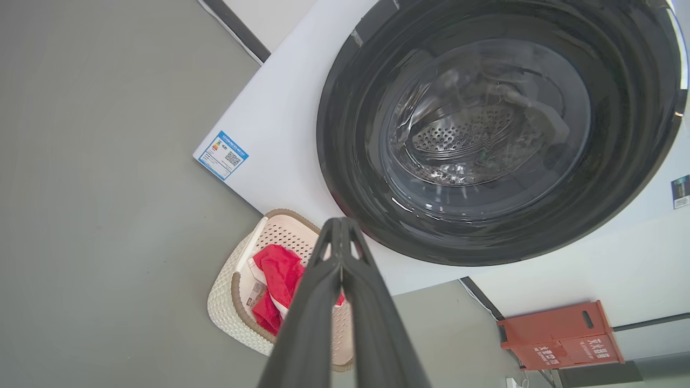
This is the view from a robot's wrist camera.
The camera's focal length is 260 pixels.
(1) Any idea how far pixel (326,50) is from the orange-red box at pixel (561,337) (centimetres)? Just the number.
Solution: 221.3
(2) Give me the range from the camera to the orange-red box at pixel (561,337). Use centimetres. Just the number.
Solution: 166.2
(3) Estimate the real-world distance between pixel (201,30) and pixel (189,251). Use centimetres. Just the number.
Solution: 68.6
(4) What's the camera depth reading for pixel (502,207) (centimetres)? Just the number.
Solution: 51.1
